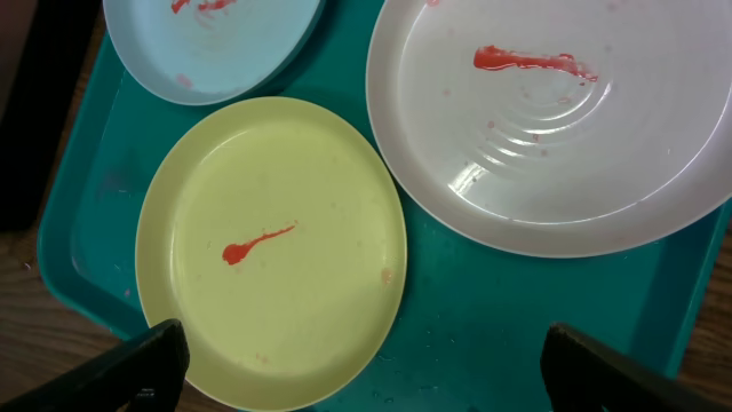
Operator: If the white plate at x=549, y=126 were pushed directly toward the centre of the photo, which way would it move in the image, right or left?
Robot: left
Operator: Tapping the white plate at x=549, y=126 on its left edge sends it which way, toward the centre or away from the centre of the image?
Robot: away from the centre
